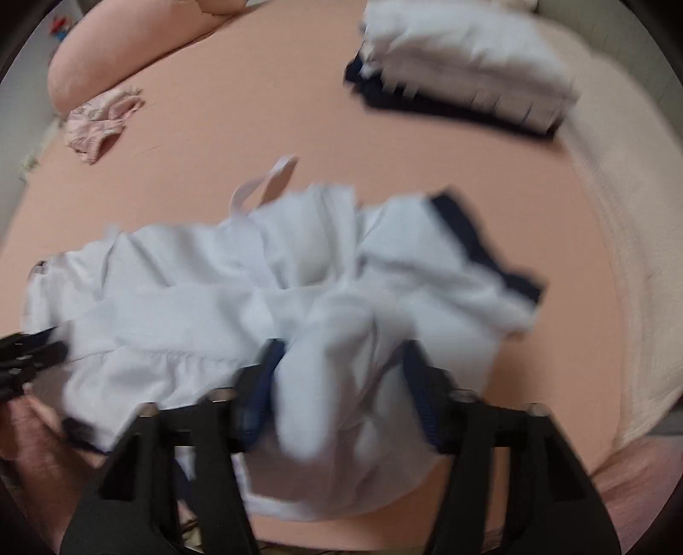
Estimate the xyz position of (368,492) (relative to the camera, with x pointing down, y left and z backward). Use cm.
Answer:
(10.0, -1.4, -9.3)

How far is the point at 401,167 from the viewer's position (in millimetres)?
163

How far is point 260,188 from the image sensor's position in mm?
176

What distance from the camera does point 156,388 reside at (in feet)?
0.378

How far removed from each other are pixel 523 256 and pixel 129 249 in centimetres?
26.3

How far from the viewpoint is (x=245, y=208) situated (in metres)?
0.172

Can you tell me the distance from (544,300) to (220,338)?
17.9 centimetres

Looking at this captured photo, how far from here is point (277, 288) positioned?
0.124m

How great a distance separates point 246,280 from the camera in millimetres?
132

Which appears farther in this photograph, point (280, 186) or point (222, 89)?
point (222, 89)

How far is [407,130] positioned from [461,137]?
1.69 inches

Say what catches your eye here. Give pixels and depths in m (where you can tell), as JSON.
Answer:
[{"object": "pink pillow", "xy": [127, 51]}, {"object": "shirt", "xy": [192, 308], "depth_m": 0.126}]

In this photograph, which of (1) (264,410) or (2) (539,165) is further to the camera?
(2) (539,165)

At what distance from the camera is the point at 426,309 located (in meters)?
0.120

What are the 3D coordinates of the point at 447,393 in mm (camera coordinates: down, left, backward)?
(37, -35, -73)

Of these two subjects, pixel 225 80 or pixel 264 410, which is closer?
pixel 264 410

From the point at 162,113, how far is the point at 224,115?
0.560 feet

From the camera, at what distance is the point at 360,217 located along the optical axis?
0.140 meters
